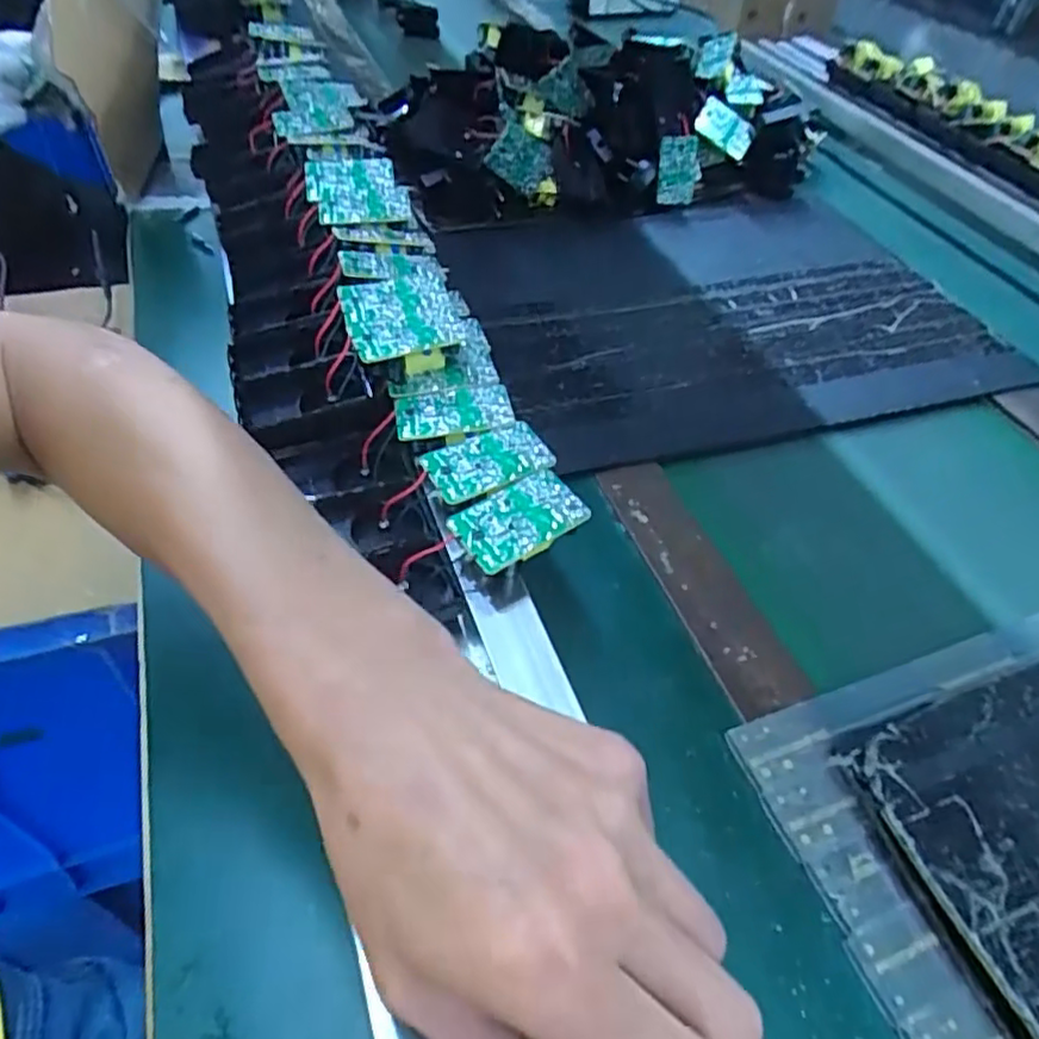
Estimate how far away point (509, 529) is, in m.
0.351
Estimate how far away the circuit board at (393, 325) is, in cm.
42.8
